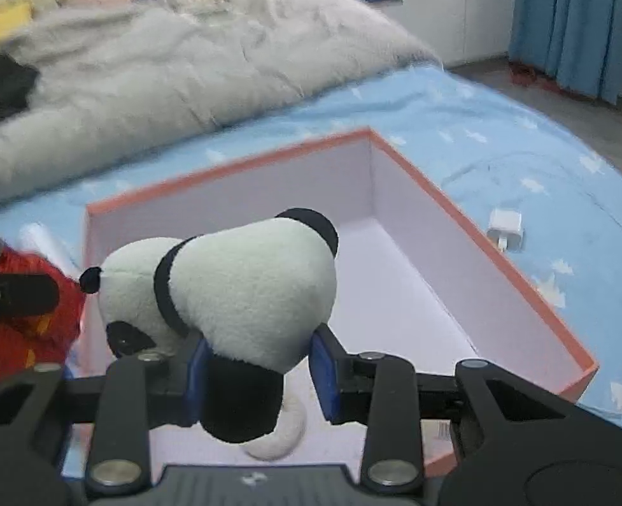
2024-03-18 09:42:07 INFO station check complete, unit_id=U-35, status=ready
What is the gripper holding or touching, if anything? The gripper is holding a black-and-white panda plush between its jaws.
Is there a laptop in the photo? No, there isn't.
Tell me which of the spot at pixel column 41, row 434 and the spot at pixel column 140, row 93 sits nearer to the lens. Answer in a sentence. Checking the spot at pixel column 41, row 434 against the spot at pixel column 140, row 93, the one with less depth is the spot at pixel column 41, row 434.
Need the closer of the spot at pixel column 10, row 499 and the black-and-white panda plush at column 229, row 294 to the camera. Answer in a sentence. In the comparison between the spot at pixel column 10, row 499 and the black-and-white panda plush at column 229, row 294, the closer to the camera is the spot at pixel column 10, row 499.
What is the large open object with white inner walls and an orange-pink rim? An open box
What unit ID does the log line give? The log line gives the unit ID as U-35.
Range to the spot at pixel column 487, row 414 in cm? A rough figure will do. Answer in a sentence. The spot at pixel column 487, row 414 is at a depth of 7 cm.
